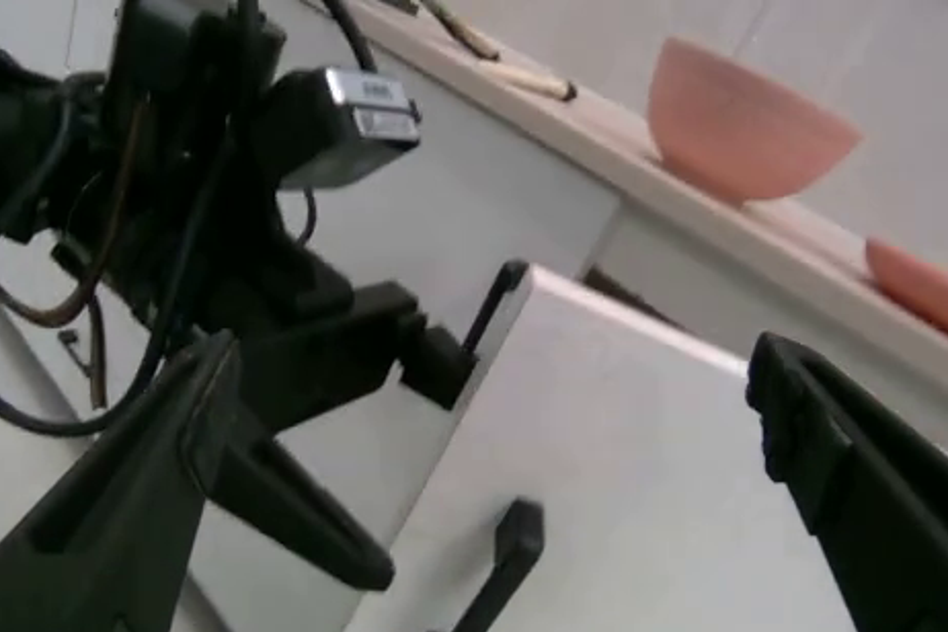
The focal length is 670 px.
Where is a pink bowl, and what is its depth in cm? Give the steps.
Location: (749, 140)
Edges: (650, 91), (819, 176)
Size in the image = √((819 - 650)² + (176 - 91)²) = 189 px
Physical size ≈ 12.0 cm
Distance from the camera = focal length · physical size / size in the image = 670 · 12.0 / 189 = 42.5 cm
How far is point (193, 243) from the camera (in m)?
0.235
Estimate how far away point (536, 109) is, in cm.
42.4
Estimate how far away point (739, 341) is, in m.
0.384
